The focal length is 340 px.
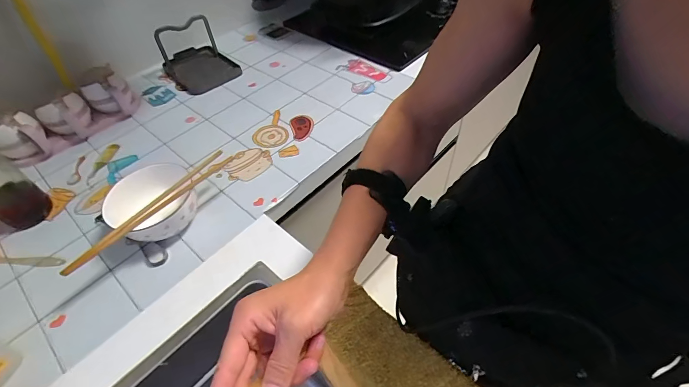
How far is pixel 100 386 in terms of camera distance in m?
0.43

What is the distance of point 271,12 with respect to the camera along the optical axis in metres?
1.07

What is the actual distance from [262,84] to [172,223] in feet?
1.43

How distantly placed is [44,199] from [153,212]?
0.834ft

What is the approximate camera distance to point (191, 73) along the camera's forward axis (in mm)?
886

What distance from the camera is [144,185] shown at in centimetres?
54.3

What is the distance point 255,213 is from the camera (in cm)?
57.9

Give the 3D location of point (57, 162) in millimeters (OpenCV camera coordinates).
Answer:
(-565, -61, 672)

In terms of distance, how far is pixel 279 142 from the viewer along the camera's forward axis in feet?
2.21

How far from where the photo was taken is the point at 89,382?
0.42 m

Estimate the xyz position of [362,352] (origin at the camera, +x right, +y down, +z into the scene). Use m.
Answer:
(0.022, 0.192, 0.409)

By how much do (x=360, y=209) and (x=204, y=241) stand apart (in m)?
0.34

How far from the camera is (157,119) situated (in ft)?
2.45

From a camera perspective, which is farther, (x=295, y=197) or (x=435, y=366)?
(x=295, y=197)

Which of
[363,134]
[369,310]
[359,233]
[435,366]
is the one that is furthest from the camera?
[363,134]

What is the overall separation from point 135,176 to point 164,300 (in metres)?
0.20

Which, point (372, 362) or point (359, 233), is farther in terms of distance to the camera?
point (372, 362)

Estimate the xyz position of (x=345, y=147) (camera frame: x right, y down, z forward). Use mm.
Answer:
(1, -88, 655)

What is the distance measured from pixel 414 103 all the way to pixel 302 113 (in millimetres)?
421

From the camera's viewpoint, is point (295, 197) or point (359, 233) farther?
point (295, 197)

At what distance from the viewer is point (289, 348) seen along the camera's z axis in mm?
250

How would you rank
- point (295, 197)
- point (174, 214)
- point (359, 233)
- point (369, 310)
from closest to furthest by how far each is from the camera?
1. point (359, 233)
2. point (369, 310)
3. point (174, 214)
4. point (295, 197)

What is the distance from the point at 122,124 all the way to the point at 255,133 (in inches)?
12.17
